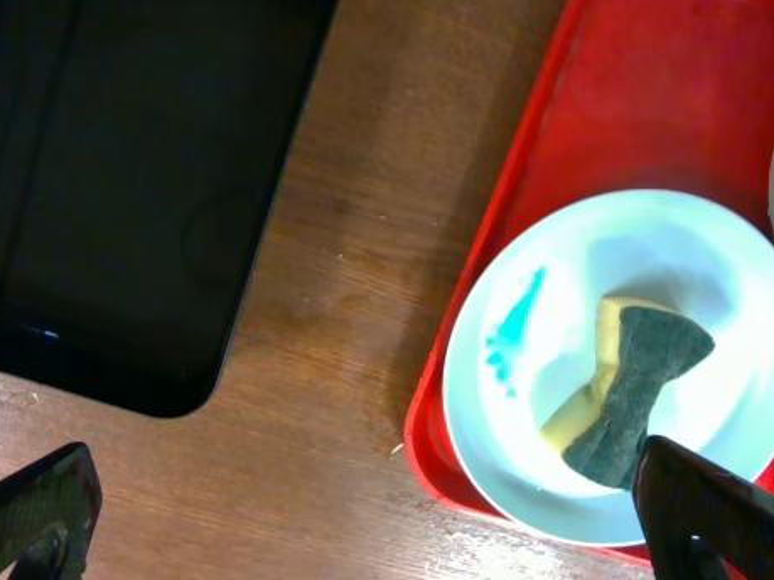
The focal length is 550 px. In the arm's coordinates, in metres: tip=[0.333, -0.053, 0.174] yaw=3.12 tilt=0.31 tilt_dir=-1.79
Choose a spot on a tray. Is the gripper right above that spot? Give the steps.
Tray: pixel (538, 193)
Going straight down, the gripper lands at: (344, 289)
Error right in the image: about 0.096 m
Error up in the image: about 0.050 m
Image right, in the arm's axes = (cos(yaw), sin(yaw)) = (cos(3.12), sin(3.12)) = (-1.000, 0.022)
Image up, in the arm's axes = (-sin(yaw), cos(yaw)) = (-0.022, -1.000)
Move = error right * image right + error up * image up = 0.096 * (-1.000, 0.022) + 0.050 * (-0.022, -1.000) = (-0.097, -0.048) m
Goal = tip + move = (0.333, -0.053) + (-0.097, -0.048) = (0.236, -0.101) m
Distance to move = sqrt((-0.097)^2 + (-0.048)^2) = 0.108 m
Lined up (within 0.02 m)? 0.108 >= 0.02, so no
